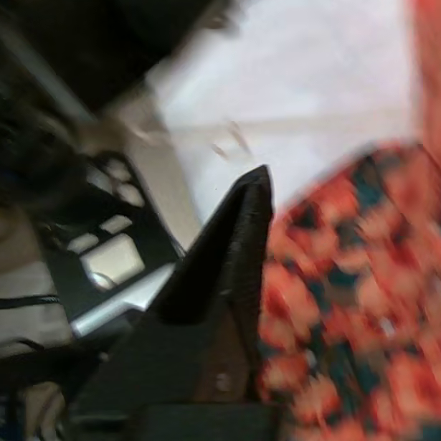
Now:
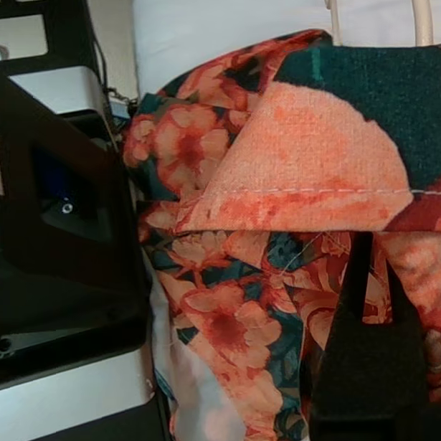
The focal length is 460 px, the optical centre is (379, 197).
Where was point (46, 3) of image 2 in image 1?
[131, 227]
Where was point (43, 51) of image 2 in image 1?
[139, 264]
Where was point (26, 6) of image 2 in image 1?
[115, 234]
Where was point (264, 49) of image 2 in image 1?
[313, 194]
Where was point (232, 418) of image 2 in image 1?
out of view
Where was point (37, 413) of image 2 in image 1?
out of view
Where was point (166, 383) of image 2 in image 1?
out of view
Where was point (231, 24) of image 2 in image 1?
[277, 182]
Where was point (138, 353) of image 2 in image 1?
out of view
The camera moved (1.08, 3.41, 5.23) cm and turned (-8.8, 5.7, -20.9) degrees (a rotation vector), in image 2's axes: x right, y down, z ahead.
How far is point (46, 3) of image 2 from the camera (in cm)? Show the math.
Same point in image 1: (131, 227)
Lens distortion: too large to triangulate
Estimated depth ~ 51.1 cm
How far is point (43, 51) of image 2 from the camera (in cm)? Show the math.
Same point in image 1: (139, 264)
Lens distortion: too large to triangulate
Estimated depth ~ 49.6 cm
